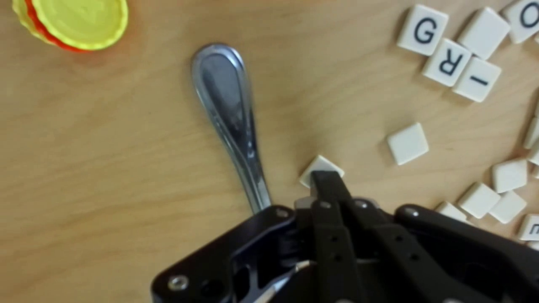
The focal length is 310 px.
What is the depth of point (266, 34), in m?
0.142
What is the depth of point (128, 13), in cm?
13.3
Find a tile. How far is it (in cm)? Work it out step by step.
Location: (425, 22)
Opposite edges: (404, 23), (441, 37)
Apparent size = √((441 - 404)² + (37 - 23)²) = 40 px
True size ≈ 1.9 cm
Distance = focal length · true size / apparent size = 310 · 1.9 / 40 = 14.7 cm
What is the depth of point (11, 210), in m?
0.165
